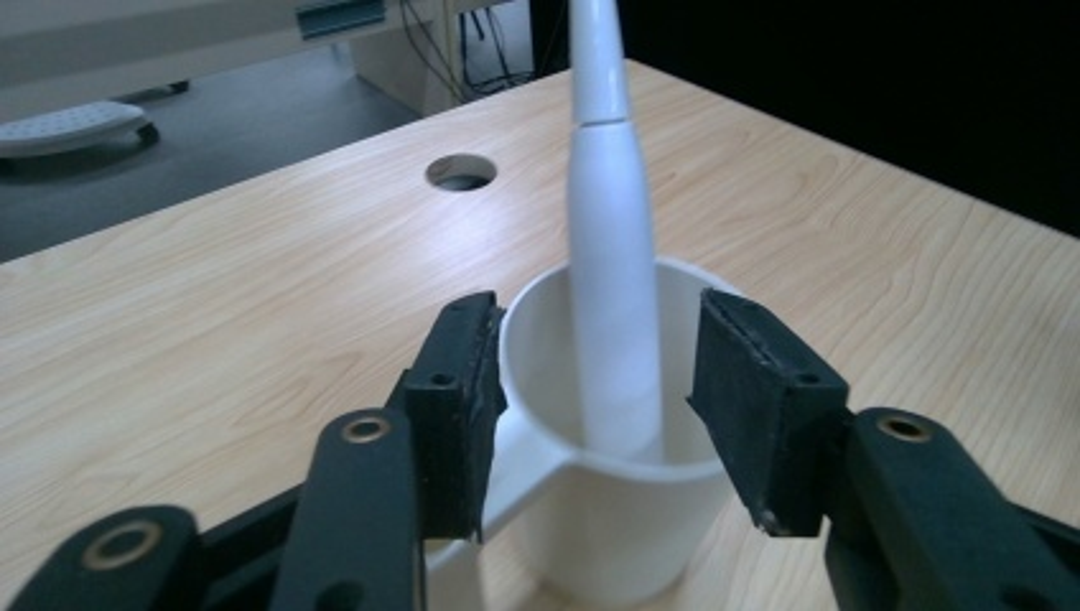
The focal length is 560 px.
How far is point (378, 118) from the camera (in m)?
1.741
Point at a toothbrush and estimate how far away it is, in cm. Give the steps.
Position in the image: (612, 263)
Endpoints: (568, 233), (650, 230)
Size in the image = √((650 - 568)² + (233 - 230)²) = 82 px
Actual size ≈ 2.2 cm
Distance = focal length × actual size / size in the image = 560 × 2.2 / 82 = 15.0 cm
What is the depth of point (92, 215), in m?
1.357
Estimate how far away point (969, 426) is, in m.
0.245
